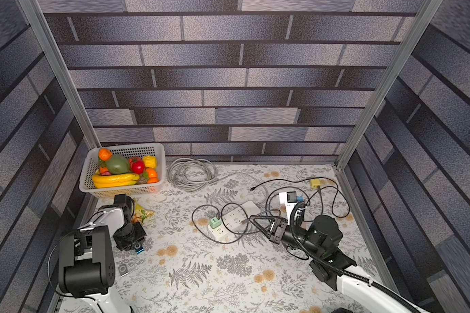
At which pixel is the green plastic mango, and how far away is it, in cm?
(117, 164), 110.1 cm
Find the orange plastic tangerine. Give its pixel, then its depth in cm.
(105, 154), 110.7 cm
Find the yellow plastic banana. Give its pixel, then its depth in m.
(102, 180), 1.074 m
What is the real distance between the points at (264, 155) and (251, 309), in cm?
72.3
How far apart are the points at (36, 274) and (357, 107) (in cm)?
135.4
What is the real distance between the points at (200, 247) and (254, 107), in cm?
62.0
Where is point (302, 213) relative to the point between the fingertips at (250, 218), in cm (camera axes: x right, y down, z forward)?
14.2, -1.7, -2.6
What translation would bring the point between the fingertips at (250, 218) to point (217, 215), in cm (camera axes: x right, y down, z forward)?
-9.0, 1.9, 21.8
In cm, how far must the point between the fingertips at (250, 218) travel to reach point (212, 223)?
25.5
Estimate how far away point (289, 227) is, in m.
0.665
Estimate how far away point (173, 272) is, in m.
0.892
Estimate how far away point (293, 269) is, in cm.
90.4
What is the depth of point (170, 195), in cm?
111.3
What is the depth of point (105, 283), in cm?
49.0
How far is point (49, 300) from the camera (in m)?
0.873
